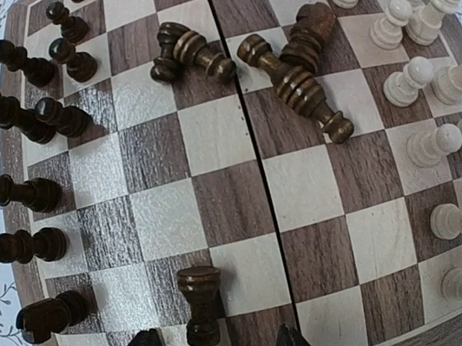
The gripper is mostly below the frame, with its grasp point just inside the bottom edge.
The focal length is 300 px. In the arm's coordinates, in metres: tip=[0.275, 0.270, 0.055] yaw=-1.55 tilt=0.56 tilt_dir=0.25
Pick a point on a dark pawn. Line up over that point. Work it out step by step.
Dark pawn: at (81, 63)
Where the gripper would land: (221, 328)
Error right in the picture ≈ -0.067 m
Error up in the picture ≈ 0.120 m
Picture right, in the arm's axes = (cos(yaw), sin(yaw)) = (cos(-1.55), sin(-1.55)) = (0.021, -1.000)
Picture up, in the arm's axes = (-sin(yaw), cos(yaw)) = (1.000, 0.021)
Move = error right · picture right + error up · picture up = -0.067 · (0.021, -1.000) + 0.120 · (1.000, 0.021) = (0.119, 0.070) m
New position = tip + move = (0.275, 0.270) + (0.119, 0.070) = (0.394, 0.340) m
Distance to move = √(0.119² + 0.070²) = 0.138 m
Lined up to begin with (within 0.02 m)? 0.138 ≥ 0.02, so no
